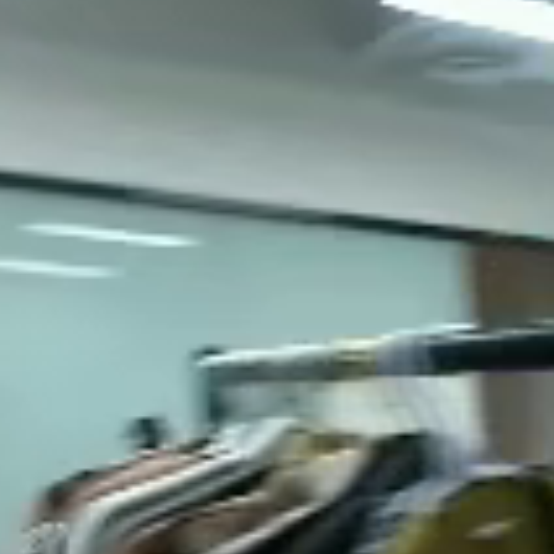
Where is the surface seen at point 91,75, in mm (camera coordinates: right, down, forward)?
(-659, -708, 4418)

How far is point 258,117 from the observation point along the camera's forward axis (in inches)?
186.94

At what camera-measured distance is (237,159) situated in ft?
15.261

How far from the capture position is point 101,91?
4.422 metres

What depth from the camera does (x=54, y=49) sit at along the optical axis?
4370 mm

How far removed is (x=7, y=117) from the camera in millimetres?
4213

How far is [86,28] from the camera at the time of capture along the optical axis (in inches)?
175.50

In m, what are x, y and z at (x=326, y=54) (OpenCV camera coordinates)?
(0.202, -0.887, 4.997)

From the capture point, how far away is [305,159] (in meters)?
4.817

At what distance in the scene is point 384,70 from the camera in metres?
5.130

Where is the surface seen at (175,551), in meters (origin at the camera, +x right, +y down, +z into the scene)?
(-0.066, 0.176, 0.759)

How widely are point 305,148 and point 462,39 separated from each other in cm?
90.6

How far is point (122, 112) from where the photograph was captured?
174.94 inches
